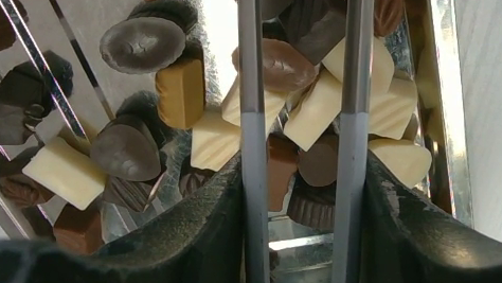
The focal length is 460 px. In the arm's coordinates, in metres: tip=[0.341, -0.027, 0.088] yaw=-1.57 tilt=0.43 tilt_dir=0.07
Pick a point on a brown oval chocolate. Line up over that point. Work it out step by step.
Brown oval chocolate: at (289, 72)
Where the gripper would land: (310, 80)
Gap right in the image ~ -0.009 m
Gap up in the image ~ 0.004 m
Image right, in the arm's axes = (cos(yaw), sin(yaw)) = (cos(-1.57), sin(-1.57)) = (0.001, -1.000)
Image up, in the arm's axes = (-sin(yaw), cos(yaw)) = (1.000, 0.001)
Move = gap right * image right + gap up * image up = -0.009 * (0.001, -1.000) + 0.004 * (1.000, 0.001) = (0.004, 0.009) m
New position = tip + move = (0.341, -0.027) + (0.004, 0.009) = (0.345, -0.018) m
Distance to move = sqrt(0.004**2 + 0.009**2) = 0.010 m
Lined up to begin with (within 0.02 m)? 0.010 < 0.02, so yes
